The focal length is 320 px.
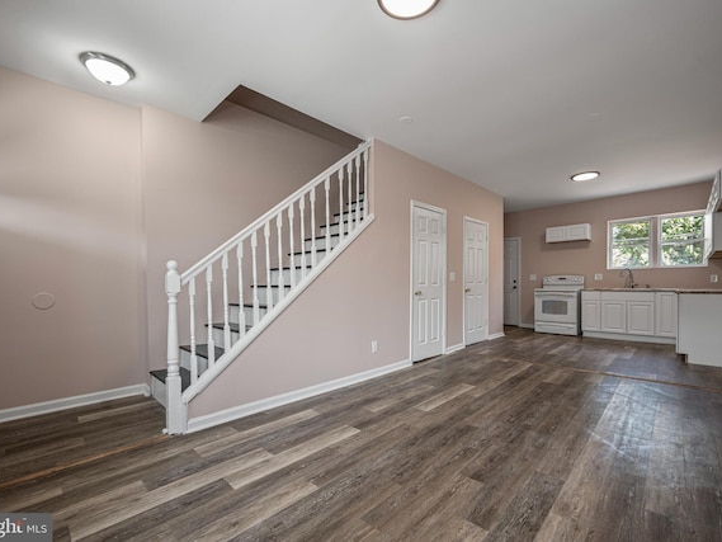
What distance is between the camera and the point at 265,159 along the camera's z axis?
13.3 feet

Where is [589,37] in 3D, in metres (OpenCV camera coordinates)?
(1.59, -1.62, 2.19)

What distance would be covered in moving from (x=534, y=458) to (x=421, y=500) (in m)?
0.86

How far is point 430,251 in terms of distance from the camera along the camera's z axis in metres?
4.68

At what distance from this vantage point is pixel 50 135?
2.94m

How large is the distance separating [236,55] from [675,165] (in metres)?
5.93

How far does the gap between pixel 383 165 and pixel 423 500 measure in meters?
3.40

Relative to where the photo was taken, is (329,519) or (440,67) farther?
(440,67)

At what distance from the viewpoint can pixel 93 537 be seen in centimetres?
146

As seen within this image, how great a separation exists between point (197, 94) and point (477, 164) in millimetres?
3627

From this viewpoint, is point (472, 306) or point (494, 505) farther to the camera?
point (472, 306)

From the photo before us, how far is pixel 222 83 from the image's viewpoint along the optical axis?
112 inches

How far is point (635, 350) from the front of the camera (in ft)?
16.3

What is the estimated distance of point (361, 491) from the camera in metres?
1.73

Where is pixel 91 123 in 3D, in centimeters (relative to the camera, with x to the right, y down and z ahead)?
(-252, -138, 311)

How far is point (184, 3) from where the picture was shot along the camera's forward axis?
6.61ft

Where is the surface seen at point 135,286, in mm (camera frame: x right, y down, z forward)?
(-2265, 153, 3324)

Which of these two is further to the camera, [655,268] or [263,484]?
[655,268]

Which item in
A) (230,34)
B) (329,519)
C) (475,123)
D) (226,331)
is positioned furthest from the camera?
(475,123)

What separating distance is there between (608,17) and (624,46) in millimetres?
400

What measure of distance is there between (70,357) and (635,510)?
4.21 meters

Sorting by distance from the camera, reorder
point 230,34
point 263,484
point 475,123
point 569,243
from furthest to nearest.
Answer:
1. point 569,243
2. point 475,123
3. point 230,34
4. point 263,484

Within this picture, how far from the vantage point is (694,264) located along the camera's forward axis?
5469 mm
